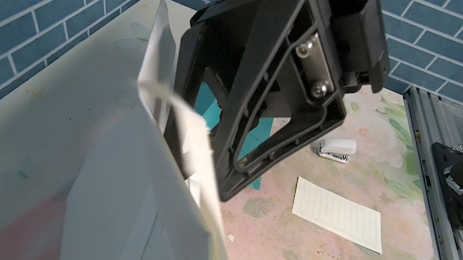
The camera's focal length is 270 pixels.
approx. length of the lined cream receipt - 140 millimetres
the lined cream receipt camera depth - 420 millimetres
